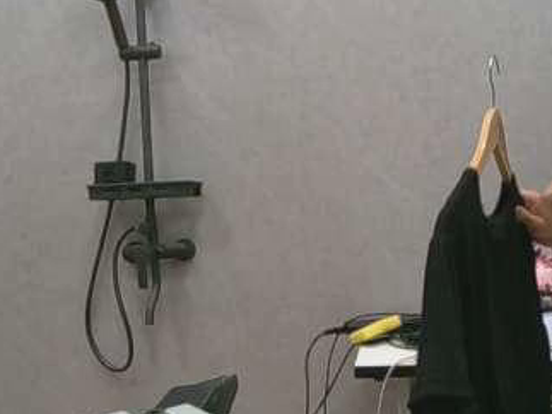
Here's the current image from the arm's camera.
[INFO] sensor-to-spot at pixel (366, 60) distance: 5.9 ft
[INFO] direct distance the spot at pixel (366, 60)–the spot at pixel (281, 35): 0.8 ft
[INFO] lens-to-spot at pixel (298, 204) distance: 6.0 ft
[INFO] the spot at pixel (525, 38) distance to camera: 5.6 ft
[INFO] distance from camera to the spot at pixel (93, 168): 6.4 ft
